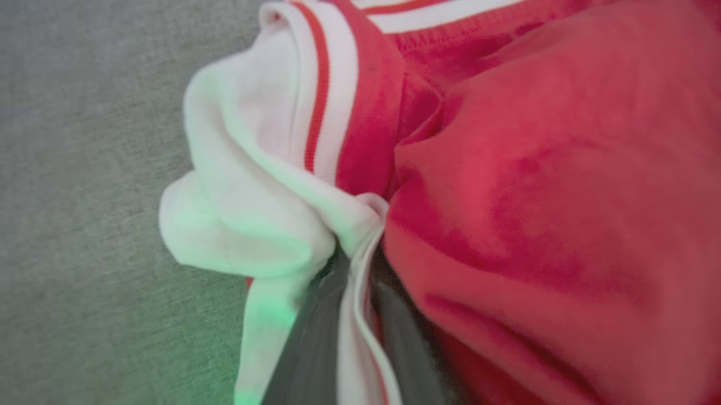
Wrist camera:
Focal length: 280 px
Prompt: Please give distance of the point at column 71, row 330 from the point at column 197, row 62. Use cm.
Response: 10.1 centimetres

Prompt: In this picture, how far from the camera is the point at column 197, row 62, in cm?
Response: 9.7 centimetres

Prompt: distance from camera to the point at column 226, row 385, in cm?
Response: 8.7 centimetres

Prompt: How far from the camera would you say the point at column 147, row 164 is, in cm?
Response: 9.2 centimetres

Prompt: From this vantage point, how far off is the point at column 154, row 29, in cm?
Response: 9.8 centimetres

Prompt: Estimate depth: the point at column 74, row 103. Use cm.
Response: 9.4 centimetres

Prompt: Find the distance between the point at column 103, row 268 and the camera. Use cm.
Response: 8.8 centimetres

